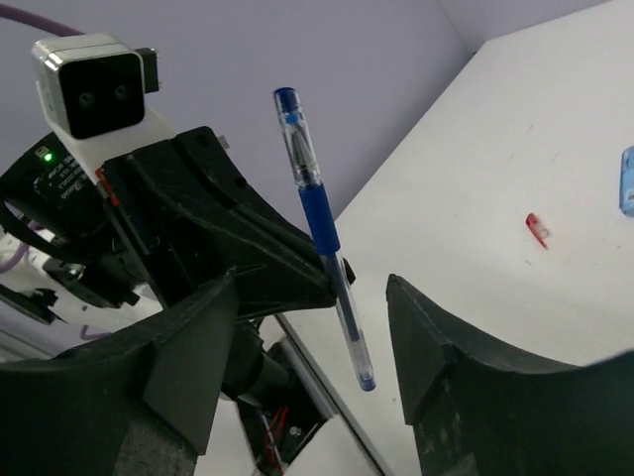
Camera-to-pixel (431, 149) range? ~27.1 inches
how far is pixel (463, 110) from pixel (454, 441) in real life ~28.1 inches
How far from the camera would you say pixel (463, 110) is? ~27.5 inches
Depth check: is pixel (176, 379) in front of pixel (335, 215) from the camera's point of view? yes
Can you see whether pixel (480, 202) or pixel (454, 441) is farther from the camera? pixel (480, 202)
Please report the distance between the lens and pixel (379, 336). ~18.6 inches
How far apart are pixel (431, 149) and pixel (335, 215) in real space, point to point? ~9.7 inches
